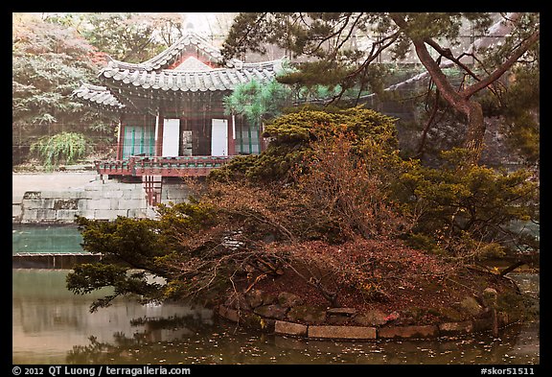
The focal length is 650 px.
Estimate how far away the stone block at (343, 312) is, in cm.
703.1
